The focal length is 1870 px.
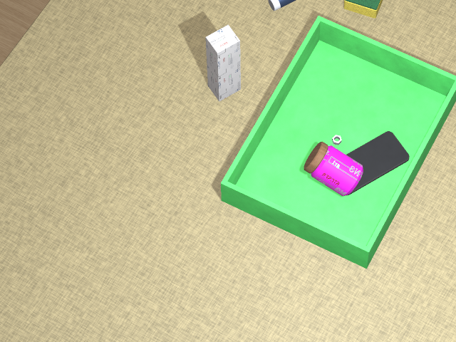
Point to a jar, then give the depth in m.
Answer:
[333,169], 3.417 m

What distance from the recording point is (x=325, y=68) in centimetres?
360.9

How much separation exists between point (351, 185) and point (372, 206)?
78 mm

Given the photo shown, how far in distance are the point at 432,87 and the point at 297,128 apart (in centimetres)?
27.2

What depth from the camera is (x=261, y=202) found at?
3.406 meters

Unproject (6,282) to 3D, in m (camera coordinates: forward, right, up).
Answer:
(3.423, -0.404, -0.204)

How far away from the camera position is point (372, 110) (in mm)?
3567

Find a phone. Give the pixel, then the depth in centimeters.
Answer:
[378,157], 351.3 centimeters

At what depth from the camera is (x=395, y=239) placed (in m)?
3.451

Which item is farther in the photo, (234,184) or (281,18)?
(281,18)

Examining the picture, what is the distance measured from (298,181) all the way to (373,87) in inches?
9.73

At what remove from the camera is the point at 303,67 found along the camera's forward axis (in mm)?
3610

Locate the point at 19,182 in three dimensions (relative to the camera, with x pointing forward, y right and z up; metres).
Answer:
(3.513, -0.391, -0.021)

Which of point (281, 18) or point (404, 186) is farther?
point (281, 18)

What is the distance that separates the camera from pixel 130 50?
363.5cm

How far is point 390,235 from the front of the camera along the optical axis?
345.5 centimetres

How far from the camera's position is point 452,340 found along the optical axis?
11.031 feet

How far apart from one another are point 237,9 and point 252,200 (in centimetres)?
45.0
